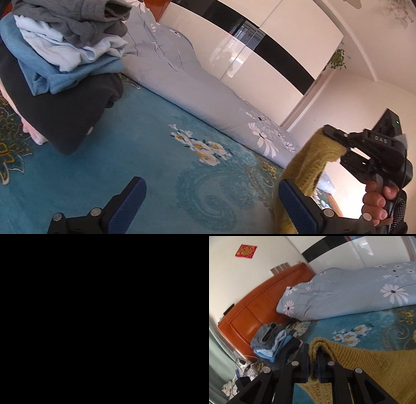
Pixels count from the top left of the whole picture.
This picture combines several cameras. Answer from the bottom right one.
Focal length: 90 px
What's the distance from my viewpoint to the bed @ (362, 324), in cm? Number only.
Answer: 40.0
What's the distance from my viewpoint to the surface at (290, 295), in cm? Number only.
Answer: 92.5
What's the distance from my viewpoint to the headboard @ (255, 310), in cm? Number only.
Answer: 86.6
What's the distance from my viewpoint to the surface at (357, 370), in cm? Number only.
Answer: 6.1
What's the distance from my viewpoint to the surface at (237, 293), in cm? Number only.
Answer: 81.3
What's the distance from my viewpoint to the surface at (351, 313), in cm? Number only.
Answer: 52.0
